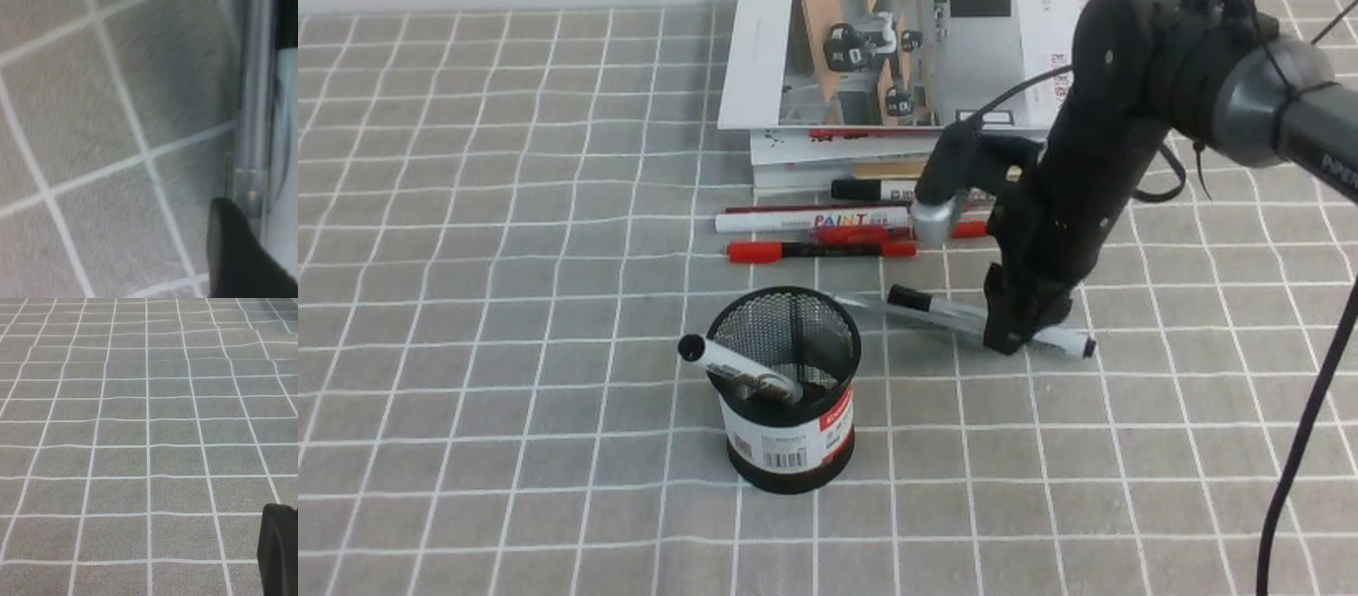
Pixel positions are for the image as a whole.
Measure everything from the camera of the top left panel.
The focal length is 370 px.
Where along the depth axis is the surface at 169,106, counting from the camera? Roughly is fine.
13 cm
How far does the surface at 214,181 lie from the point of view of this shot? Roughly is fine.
13 cm
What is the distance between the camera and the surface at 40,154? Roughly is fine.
13 cm
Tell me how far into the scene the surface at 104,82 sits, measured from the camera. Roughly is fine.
13 cm
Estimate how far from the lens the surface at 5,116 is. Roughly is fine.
13 cm
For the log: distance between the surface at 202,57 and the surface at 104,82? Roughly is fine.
3 cm
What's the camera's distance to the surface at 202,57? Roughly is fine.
12 cm
